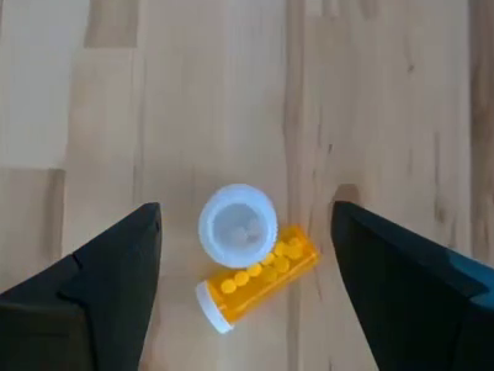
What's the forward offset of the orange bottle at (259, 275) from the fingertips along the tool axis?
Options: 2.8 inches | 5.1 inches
2.8 inches
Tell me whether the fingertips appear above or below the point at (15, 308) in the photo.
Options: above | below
above
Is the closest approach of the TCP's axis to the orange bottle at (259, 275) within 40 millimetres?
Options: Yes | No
No
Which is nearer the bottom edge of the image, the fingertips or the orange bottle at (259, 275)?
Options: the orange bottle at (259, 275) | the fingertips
the orange bottle at (259, 275)
